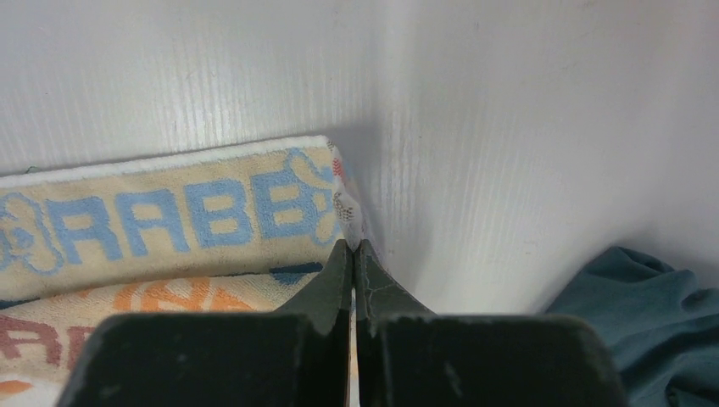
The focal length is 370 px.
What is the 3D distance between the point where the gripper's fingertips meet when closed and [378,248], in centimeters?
7.7

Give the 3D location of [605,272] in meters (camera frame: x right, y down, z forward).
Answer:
(0.154, 0.042, 0.226)

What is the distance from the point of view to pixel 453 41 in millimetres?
179

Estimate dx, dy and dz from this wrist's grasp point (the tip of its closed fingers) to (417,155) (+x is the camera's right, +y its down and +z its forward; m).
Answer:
(0.035, -0.044, 0.052)

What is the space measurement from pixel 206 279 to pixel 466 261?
0.525 ft

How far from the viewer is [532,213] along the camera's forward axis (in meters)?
0.219

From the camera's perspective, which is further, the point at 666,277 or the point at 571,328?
the point at 666,277

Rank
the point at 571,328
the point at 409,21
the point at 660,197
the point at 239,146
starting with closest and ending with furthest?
the point at 571,328 < the point at 409,21 < the point at 239,146 < the point at 660,197

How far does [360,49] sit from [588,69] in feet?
0.385

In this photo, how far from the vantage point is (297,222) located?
0.212 metres

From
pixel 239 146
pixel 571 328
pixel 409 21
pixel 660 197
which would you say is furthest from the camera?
pixel 660 197

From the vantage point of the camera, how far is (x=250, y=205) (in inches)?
8.19

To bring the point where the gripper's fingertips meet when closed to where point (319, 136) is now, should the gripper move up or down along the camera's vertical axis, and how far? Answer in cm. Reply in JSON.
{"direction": "up", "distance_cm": 5.3}

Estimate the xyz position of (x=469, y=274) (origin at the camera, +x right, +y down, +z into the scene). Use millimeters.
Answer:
(72, 45, 235)

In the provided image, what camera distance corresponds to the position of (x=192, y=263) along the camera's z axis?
22.0 centimetres

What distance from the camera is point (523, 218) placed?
0.723 ft

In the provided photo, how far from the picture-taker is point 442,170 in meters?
0.206

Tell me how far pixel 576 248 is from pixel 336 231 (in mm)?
152

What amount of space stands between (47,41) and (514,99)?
0.755ft

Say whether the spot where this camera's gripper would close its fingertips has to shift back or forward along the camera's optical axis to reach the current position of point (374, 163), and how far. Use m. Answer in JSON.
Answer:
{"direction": "forward", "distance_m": 0.053}

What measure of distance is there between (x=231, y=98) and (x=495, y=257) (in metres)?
0.180

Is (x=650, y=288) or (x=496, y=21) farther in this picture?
(x=650, y=288)

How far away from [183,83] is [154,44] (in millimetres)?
21

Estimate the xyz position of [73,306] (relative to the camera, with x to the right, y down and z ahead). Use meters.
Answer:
(-0.171, 0.061, 0.219)

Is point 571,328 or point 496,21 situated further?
point 496,21

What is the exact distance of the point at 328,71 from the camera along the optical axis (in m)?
0.182

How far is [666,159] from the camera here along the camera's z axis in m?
0.209
